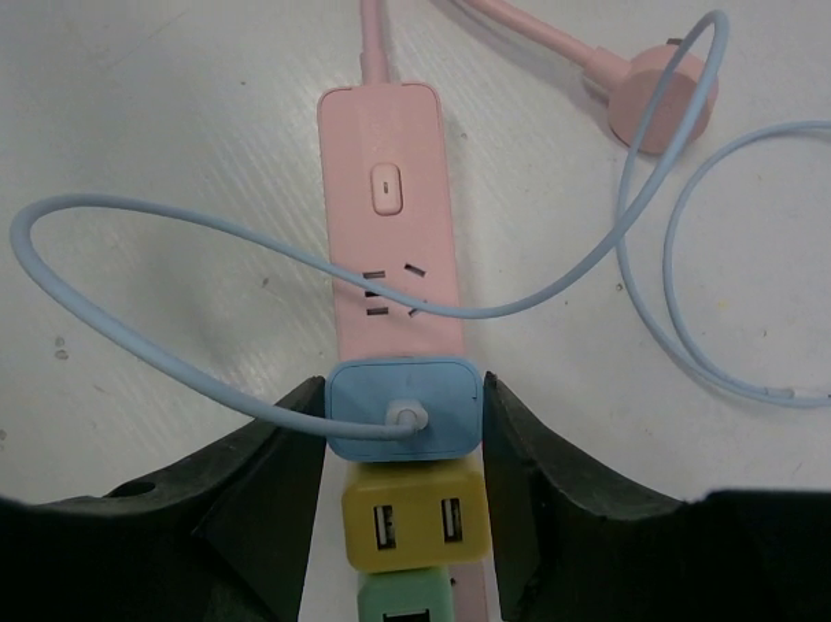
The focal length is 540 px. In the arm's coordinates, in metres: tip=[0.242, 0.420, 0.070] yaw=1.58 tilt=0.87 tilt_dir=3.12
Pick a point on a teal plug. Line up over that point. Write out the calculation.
Teal plug: at (406, 608)
Spot straight below the gripper: (403, 392)
Error right in the image: about 0.000 m
Error up in the image: about -0.056 m
Image right, in the arm's axes = (cos(yaw), sin(yaw)) = (cos(1.58), sin(1.58)) = (-0.009, 1.000)
Image up, in the arm's axes = (-sin(yaw), cos(yaw)) = (-1.000, -0.009)
Move = error right * image right + error up * image up = 0.000 * (-0.009, 1.000) + (-0.056) * (-1.000, -0.009) = (0.056, 0.001) m
New position = tip + move = (0.242, 0.420) + (0.056, 0.001) = (0.298, 0.421) m
Length of the move = sqrt(0.056^2 + 0.001^2) = 0.056 m
Already lined up (within 0.02 m)? 0.056 >= 0.02, so no
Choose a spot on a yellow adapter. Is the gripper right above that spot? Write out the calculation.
Yellow adapter: at (416, 514)
Spot straight below the gripper: (403, 392)
Error right in the image: about 0.003 m
Error up in the image: about -0.031 m
Image right, in the arm's axes = (cos(yaw), sin(yaw)) = (cos(1.58), sin(1.58)) = (-0.009, 1.000)
Image up, in the arm's axes = (-sin(yaw), cos(yaw)) = (-1.000, -0.009)
Move = error right * image right + error up * image up = 0.003 * (-0.009, 1.000) + (-0.031) * (-1.000, -0.009) = (0.031, 0.003) m
New position = tip + move = (0.242, 0.420) + (0.031, 0.003) = (0.273, 0.423) m
Length of the move = sqrt(0.031^2 + 0.003^2) = 0.031 m
Lined up (within 0.02 m)? 0.031 >= 0.02, so no
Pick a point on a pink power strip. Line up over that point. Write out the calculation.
Pink power strip: at (381, 133)
Spot straight below the gripper: (403, 392)
Error right in the image: about -0.008 m
Error up in the image: about 0.086 m
Image right, in the arm's axes = (cos(yaw), sin(yaw)) = (cos(1.58), sin(1.58)) = (-0.009, 1.000)
Image up, in the arm's axes = (-sin(yaw), cos(yaw)) = (-1.000, -0.009)
Move = error right * image right + error up * image up = -0.008 * (-0.009, 1.000) + 0.086 * (-1.000, -0.009) = (-0.086, -0.009) m
New position = tip + move = (0.242, 0.420) + (-0.086, -0.009) = (0.156, 0.411) m
Length of the move = sqrt((-0.086)^2 + (-0.009)^2) = 0.086 m
Already lined up (within 0.02 m)? 0.086 >= 0.02, so no
